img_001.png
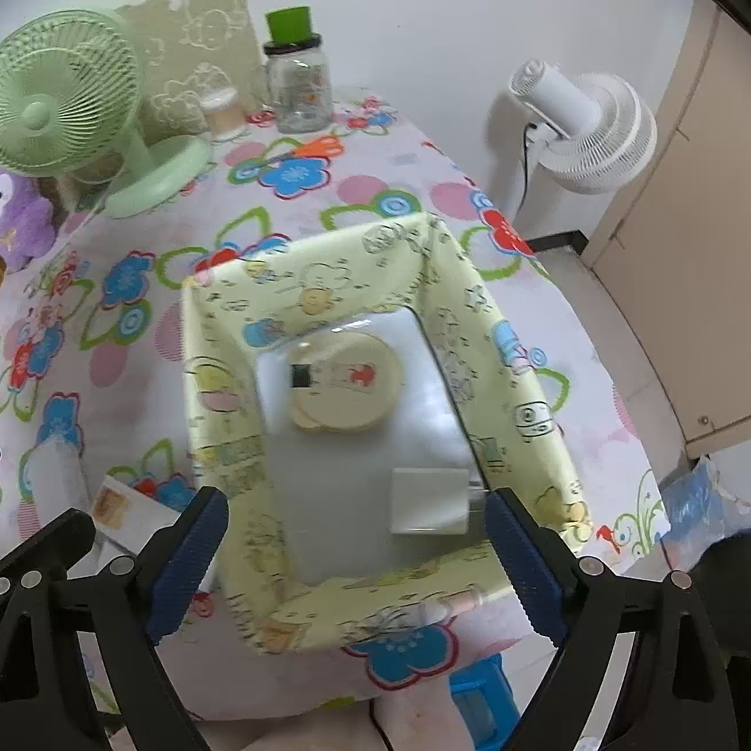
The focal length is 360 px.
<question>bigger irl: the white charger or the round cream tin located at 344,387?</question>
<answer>the round cream tin</answer>
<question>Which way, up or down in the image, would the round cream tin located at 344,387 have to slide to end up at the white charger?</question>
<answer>down</answer>
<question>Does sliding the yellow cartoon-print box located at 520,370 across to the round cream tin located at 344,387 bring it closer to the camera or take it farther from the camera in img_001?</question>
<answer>farther</answer>
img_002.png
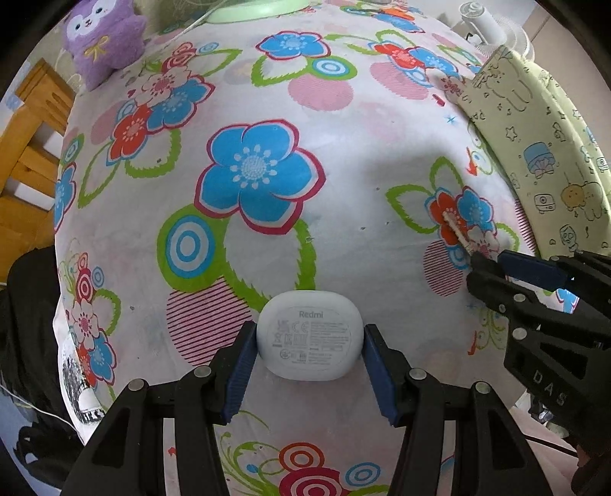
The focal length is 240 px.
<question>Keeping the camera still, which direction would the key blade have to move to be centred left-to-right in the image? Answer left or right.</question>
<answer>left</answer>
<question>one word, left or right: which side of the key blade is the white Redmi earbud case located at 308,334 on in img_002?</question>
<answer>left</answer>
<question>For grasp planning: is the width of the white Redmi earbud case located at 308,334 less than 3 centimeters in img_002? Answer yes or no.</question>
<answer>no</answer>
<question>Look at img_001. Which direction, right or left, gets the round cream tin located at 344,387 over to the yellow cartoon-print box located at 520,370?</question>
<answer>right</answer>
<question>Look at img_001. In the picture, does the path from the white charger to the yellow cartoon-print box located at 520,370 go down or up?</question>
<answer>up</answer>
